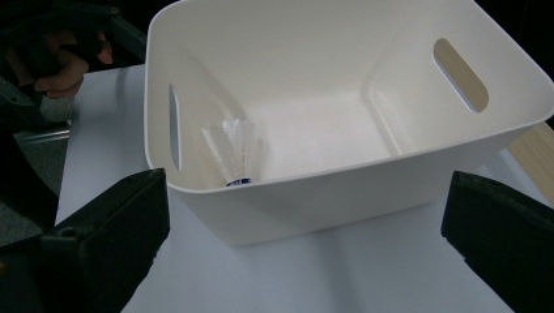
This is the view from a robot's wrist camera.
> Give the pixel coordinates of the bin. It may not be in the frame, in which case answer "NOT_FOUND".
(339, 123)
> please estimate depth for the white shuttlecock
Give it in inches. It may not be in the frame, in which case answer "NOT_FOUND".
12
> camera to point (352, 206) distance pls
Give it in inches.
9
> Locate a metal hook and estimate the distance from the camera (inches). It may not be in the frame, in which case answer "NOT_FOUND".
NOT_FOUND
